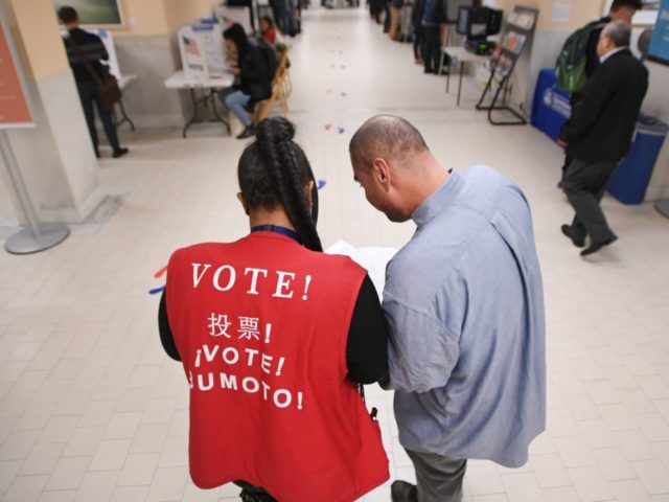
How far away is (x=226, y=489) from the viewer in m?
1.99

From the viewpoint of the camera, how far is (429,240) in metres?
1.04

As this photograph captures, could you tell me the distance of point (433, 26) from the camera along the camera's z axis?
8.66 metres

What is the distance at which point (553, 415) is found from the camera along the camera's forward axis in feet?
7.38

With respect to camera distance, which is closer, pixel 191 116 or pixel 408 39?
pixel 191 116

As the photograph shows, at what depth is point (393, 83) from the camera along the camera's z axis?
27.1 feet

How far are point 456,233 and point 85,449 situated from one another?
206cm

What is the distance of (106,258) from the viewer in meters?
3.54

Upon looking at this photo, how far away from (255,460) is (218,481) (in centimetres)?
11

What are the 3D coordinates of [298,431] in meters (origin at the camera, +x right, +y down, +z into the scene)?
(-0.08, 0.39, 1.00)

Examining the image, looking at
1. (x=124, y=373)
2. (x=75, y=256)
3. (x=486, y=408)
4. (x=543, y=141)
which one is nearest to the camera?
(x=486, y=408)

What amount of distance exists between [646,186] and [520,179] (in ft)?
3.42

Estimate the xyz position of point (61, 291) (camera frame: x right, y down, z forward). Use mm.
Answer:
(-1867, 275, 3195)

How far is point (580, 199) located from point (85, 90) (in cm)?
487

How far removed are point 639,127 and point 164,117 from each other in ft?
17.6

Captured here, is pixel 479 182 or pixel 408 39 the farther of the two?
pixel 408 39

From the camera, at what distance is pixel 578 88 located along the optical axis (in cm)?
408

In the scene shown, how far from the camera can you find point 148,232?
3.86 m

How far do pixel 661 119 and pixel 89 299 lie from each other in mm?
4670

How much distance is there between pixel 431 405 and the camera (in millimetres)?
1270

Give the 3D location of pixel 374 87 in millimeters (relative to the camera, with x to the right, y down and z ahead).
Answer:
(685, -2784, 7965)

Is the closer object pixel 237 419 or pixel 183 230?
pixel 237 419

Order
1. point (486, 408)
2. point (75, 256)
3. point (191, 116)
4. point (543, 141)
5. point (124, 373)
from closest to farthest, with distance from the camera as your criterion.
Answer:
point (486, 408) < point (124, 373) < point (75, 256) < point (543, 141) < point (191, 116)
